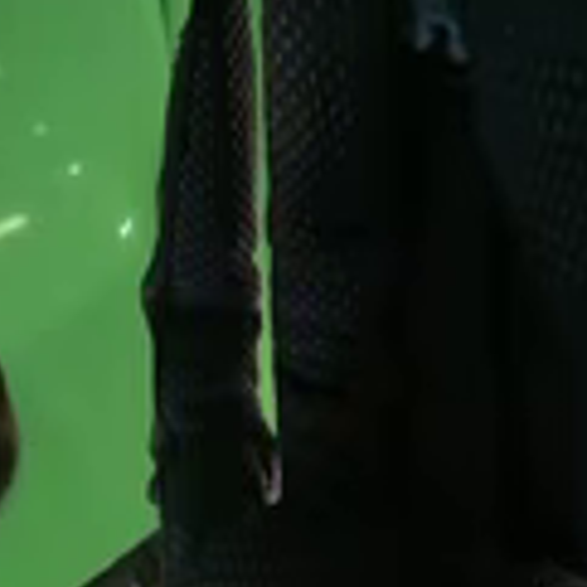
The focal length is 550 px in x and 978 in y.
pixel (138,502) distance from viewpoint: 1.62 meters
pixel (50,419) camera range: 1.42 meters
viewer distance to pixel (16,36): 1.21 meters
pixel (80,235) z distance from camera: 1.37 meters
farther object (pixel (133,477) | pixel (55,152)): Pixel (133,477)
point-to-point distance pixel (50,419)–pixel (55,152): 0.37 meters
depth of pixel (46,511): 1.45 meters
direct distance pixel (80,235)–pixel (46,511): 0.41 meters
